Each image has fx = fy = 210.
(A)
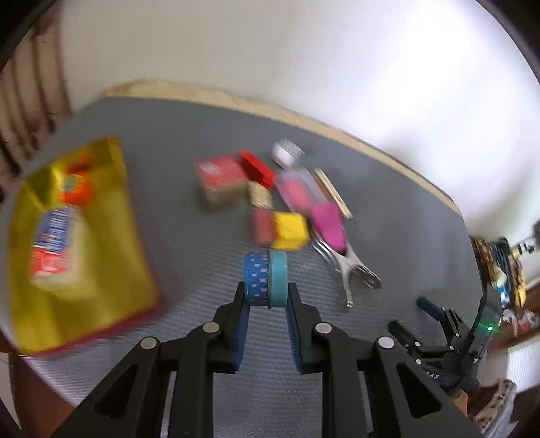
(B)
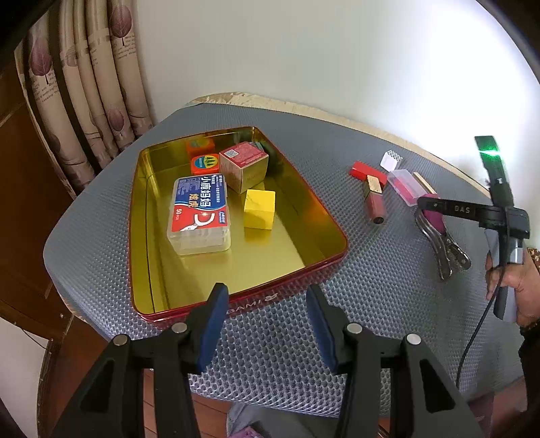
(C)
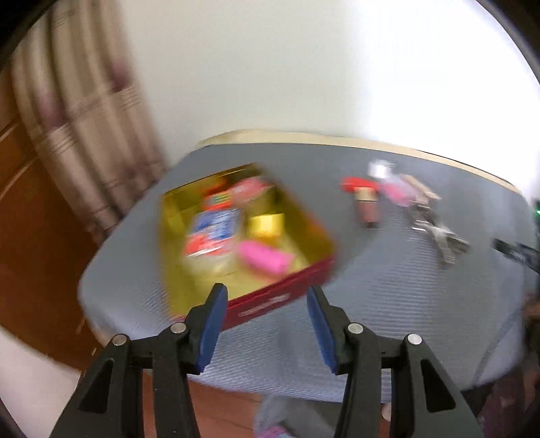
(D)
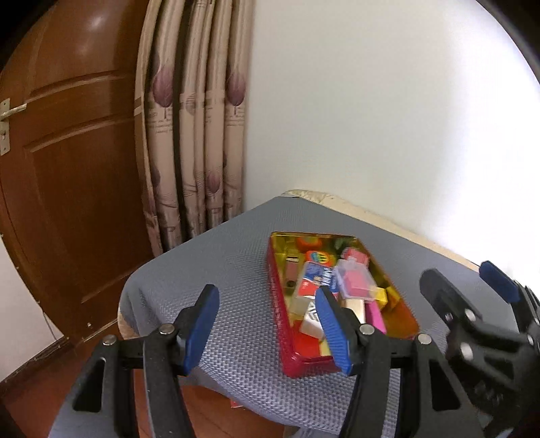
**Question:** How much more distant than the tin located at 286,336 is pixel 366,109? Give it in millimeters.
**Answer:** 268

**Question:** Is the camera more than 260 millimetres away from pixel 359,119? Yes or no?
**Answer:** Yes

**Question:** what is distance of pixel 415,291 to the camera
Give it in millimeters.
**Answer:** 335

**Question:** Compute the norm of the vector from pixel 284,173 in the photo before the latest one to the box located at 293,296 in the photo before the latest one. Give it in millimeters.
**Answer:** 274

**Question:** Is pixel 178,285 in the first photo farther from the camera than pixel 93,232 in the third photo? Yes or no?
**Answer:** No

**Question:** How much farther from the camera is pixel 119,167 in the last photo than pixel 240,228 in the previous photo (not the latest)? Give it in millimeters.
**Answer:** 305

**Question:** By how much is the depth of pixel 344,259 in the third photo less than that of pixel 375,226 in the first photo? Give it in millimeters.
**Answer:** 60

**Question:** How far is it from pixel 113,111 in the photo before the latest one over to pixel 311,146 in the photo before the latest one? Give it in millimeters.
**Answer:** 676

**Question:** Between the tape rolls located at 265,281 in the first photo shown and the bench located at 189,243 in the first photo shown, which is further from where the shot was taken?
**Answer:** bench

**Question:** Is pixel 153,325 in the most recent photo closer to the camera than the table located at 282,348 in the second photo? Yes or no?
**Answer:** No

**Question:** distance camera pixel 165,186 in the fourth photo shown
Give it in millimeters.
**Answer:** 618

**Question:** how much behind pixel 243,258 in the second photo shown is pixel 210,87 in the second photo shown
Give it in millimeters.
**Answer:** 280

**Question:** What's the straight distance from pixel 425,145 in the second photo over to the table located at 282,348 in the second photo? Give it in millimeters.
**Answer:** 581

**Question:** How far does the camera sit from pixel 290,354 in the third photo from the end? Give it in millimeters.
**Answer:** 167

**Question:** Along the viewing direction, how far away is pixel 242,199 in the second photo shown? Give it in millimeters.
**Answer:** 261

